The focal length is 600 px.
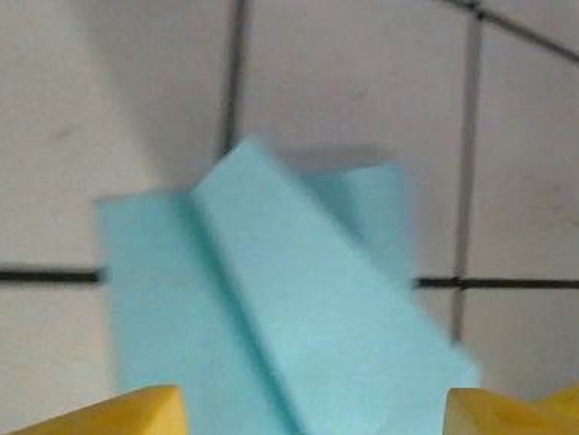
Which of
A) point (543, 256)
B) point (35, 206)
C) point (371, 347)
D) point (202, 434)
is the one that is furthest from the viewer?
point (543, 256)

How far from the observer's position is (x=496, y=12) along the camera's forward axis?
22.5 cm

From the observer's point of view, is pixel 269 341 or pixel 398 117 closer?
pixel 269 341

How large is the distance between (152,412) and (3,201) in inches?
2.61

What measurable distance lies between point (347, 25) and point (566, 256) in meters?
0.151

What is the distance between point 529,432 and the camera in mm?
75

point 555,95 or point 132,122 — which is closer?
point 132,122

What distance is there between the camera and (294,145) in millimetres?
169

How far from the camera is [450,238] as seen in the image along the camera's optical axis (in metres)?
0.211

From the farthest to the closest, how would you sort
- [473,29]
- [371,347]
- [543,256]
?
[543,256] > [473,29] > [371,347]

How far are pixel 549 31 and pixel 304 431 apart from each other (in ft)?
0.622

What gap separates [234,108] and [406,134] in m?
0.066

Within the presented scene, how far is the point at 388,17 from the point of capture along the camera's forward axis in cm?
19.0

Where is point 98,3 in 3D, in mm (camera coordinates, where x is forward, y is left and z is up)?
(135, 43, 48)

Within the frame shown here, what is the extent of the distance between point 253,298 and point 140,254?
0.108 ft

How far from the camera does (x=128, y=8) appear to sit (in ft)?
0.456

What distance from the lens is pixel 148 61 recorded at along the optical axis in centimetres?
14.2

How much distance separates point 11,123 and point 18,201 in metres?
0.016

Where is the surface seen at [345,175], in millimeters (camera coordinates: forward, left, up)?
(181, -17, 13)

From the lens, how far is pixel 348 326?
0.179 m

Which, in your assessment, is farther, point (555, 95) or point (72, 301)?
point (555, 95)

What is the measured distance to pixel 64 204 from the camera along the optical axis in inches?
5.21

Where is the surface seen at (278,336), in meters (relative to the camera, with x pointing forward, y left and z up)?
(0.165, 0.003, -0.032)
